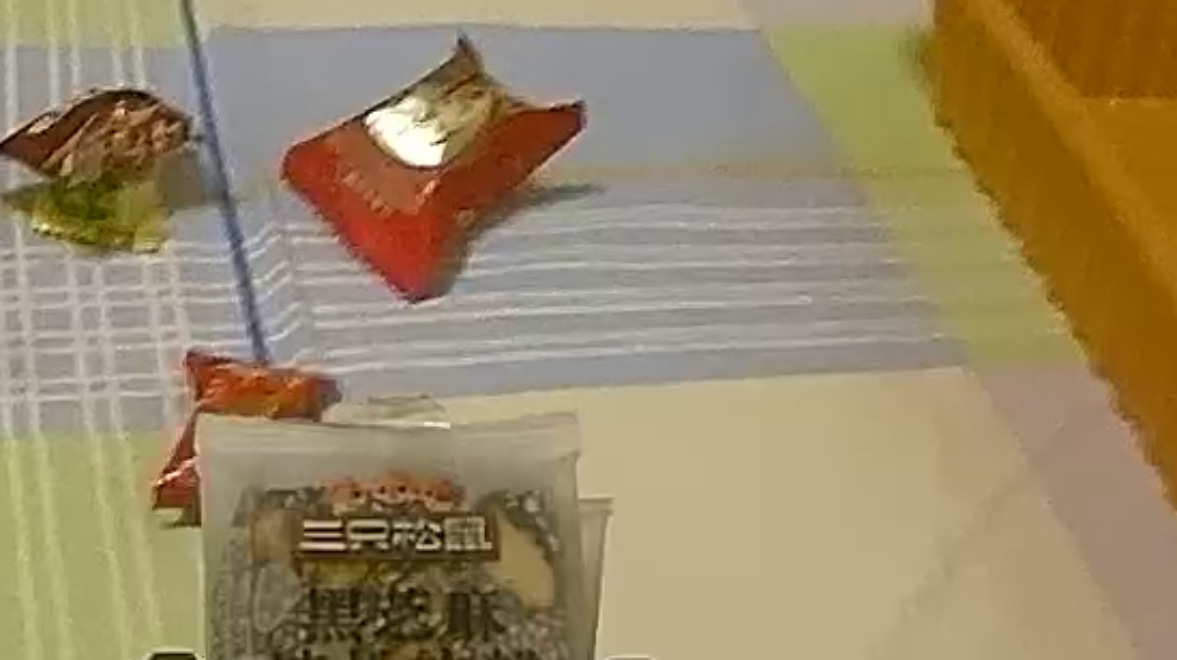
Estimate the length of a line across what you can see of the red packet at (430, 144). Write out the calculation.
Physical size: about 5.3 cm
Endpoints: (345, 240), (491, 77)
Apparent size = sqrt((491 - 345)^2 + (240 - 77)^2) = 219 px
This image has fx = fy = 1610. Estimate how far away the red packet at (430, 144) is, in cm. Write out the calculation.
Distance from the camera = focal length * physical size / apparent size = 1610 * 5.3 / 219 = 39.0 cm
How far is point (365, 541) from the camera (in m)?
0.157
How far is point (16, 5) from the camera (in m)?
0.456
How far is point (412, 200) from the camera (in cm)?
38.2
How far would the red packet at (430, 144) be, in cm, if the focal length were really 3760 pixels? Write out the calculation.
Distance from the camera = focal length * physical size / apparent size = 3760 * 5.3 / 219 = 91.0 cm
